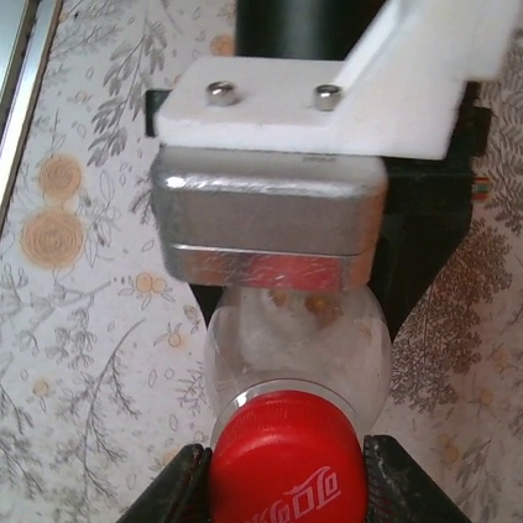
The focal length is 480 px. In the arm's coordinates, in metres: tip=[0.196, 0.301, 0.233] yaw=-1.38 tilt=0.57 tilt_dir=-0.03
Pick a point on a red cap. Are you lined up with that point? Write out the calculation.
Red cap: at (284, 496)
Spot straight below the gripper: (285, 462)
Error right in the image ≈ -0.001 m
Error up in the image ≈ -0.004 m
Image right, in the arm's axes = (cos(yaw), sin(yaw)) = (cos(-1.38), sin(-1.38)) = (0.190, -0.982)
Image up, in the arm's axes = (-sin(yaw), cos(yaw)) = (0.982, 0.190)
Move = error right × image right + error up × image up = -0.001 × (0.190, -0.982) + (-0.004) × (0.982, 0.190) = (-0.004, 0.000) m
Goal = tip + move = (0.196, 0.301) + (-0.004, 0.000) = (0.192, 0.301) m
Length of the move = √((-0.004)² + 0.000²) = 0.004 m
Lined up (within 0.02 m)? 0.004 < 0.02, so yes
